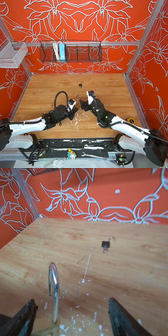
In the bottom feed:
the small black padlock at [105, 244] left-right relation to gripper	Right.
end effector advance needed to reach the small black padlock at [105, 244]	30.9 cm.
